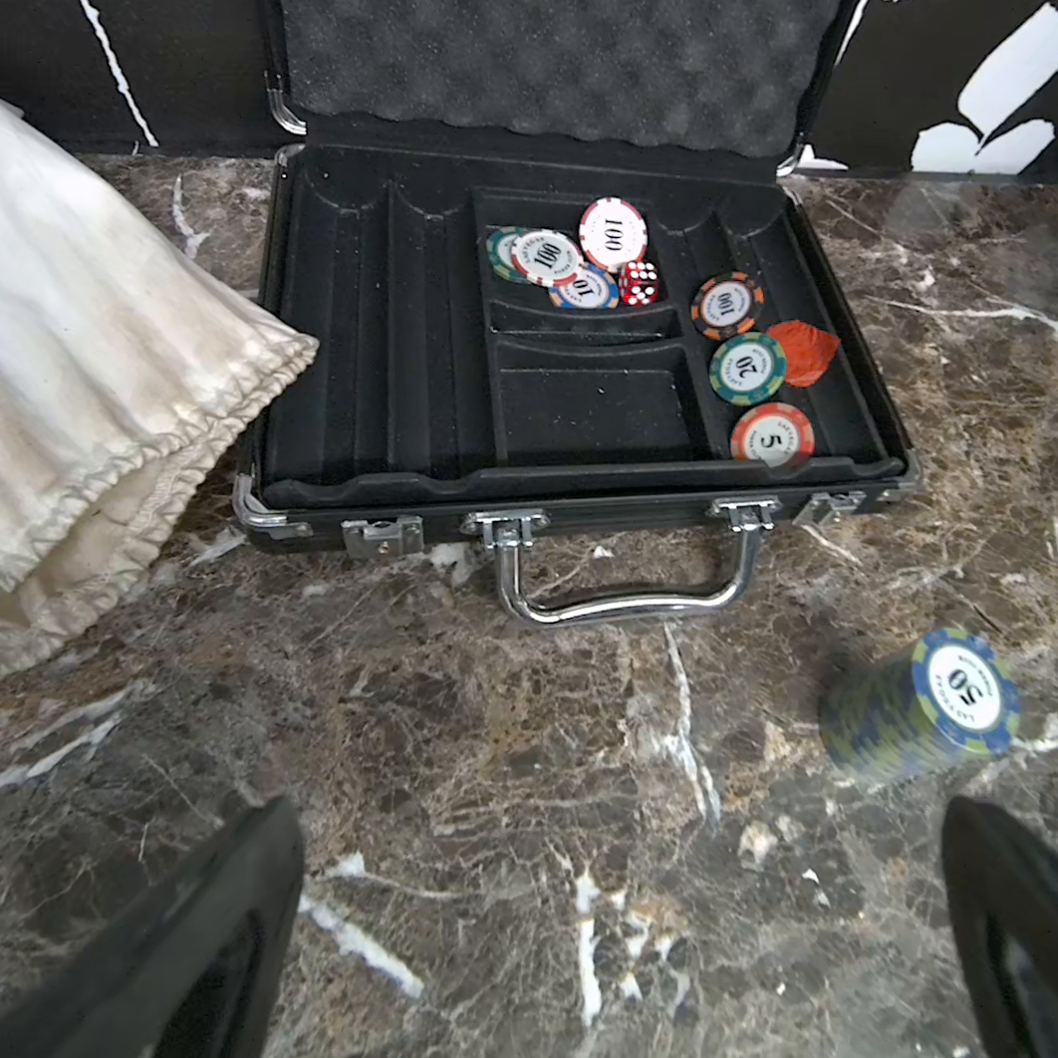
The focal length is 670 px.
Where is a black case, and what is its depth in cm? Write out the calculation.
Position in the image: (537, 45)
Edge pixels: (268, 247), (819, 247)
Apparent size = 819 - 268 = 551 px
Physical size ≈ 29.9 cm
Distance = focal length * physical size / apparent size = 670 * 29.9 / 551 = 36.4 cm
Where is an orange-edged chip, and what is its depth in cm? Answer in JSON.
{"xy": [809, 349], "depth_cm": 37.6}
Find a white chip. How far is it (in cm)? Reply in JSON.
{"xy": [610, 224], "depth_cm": 38.2}
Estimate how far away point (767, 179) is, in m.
0.410
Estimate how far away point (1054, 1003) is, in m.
0.077
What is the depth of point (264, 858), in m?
0.089
